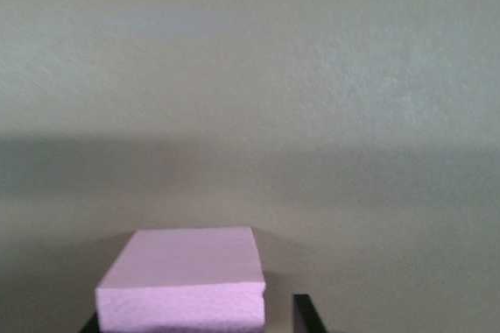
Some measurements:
Query: Need depth of the pink block from the camera. (Unit: m) Tell me briefly.
Result: Close to 0.113 m.
